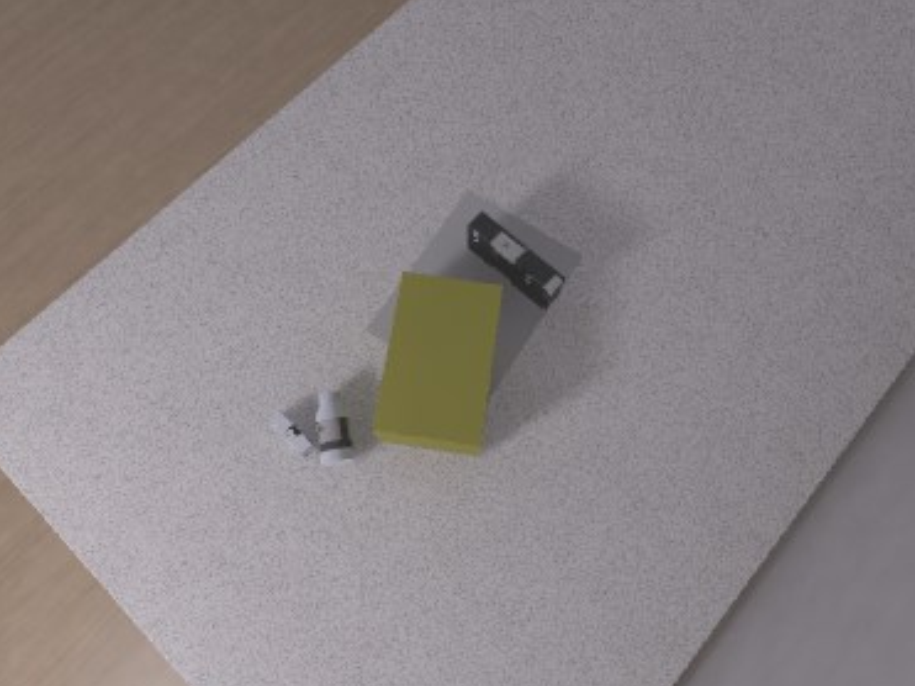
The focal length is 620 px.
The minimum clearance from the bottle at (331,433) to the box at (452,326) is 4 cm.
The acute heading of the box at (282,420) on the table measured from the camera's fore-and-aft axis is 44 deg.
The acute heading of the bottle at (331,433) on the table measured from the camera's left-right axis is 80 deg.
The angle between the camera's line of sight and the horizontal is 73 deg.
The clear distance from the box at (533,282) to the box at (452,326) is 4 cm.
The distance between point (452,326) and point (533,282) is 14 cm.
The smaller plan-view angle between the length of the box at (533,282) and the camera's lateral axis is 42 deg.
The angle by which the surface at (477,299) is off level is 0 deg.
